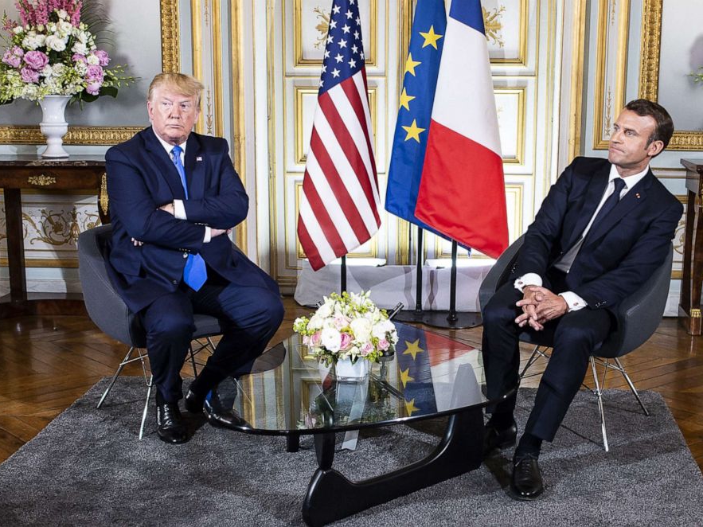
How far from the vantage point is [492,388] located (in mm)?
2814

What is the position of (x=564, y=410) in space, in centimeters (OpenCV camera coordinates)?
(72, 49, 296)

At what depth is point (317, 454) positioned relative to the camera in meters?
2.74

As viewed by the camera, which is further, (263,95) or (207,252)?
(263,95)

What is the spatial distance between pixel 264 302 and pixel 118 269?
1.94ft

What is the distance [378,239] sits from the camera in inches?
229

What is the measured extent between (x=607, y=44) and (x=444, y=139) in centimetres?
122

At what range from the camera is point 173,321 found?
10.7ft

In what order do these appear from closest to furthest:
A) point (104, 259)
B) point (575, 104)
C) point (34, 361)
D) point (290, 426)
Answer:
1. point (290, 426)
2. point (104, 259)
3. point (34, 361)
4. point (575, 104)

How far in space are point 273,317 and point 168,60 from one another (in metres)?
2.39

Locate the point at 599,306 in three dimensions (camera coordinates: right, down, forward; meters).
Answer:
(0.90, 0.15, 3.20)

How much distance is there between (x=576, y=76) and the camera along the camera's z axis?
5175 millimetres

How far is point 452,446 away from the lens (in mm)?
3001

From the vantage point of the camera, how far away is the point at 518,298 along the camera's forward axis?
10.9 feet

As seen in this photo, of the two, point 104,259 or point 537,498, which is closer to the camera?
point 537,498

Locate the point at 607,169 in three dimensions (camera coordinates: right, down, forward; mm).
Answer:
(1012, -372, 3477)

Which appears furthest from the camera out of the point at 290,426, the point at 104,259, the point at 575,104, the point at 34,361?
the point at 575,104

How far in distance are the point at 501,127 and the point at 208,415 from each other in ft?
11.4

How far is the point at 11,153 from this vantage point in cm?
544

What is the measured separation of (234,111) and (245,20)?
549 mm

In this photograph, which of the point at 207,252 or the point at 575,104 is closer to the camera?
the point at 207,252

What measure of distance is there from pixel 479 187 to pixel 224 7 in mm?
1943

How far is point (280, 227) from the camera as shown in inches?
229
